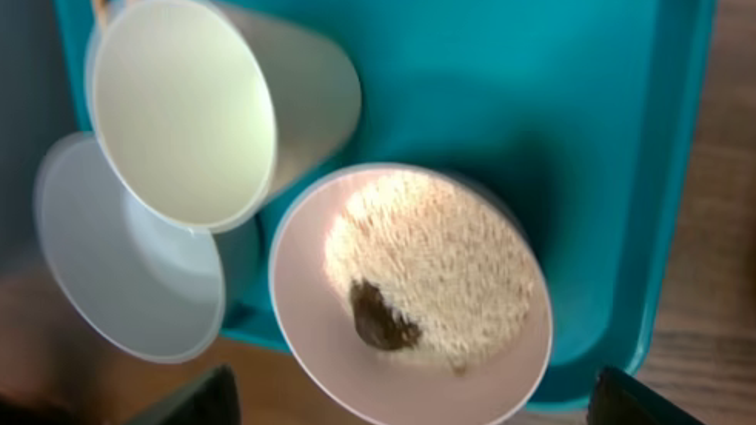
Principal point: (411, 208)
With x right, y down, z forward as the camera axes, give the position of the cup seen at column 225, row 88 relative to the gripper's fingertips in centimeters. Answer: [-6.0, -7.4, 6.5]
